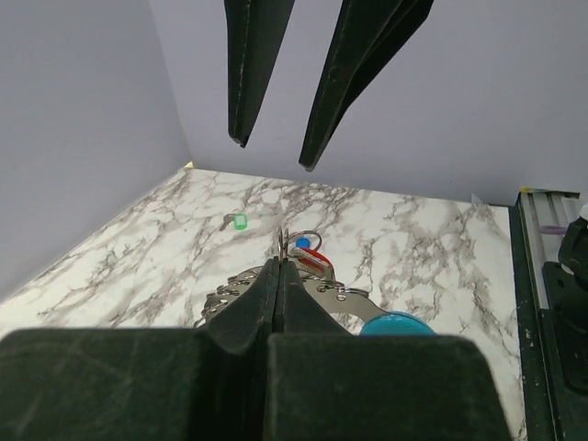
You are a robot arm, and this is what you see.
[INFO] point (103, 104) camera distance: 667mm.
[INFO] point (524, 178) camera distance: 653mm.
[INFO] point (495, 107) camera distance: 601mm.
[INFO] point (220, 389) camera distance: 47mm.
[INFO] point (220, 331) camera distance: 78mm.
[INFO] point (199, 42) camera distance: 736mm.
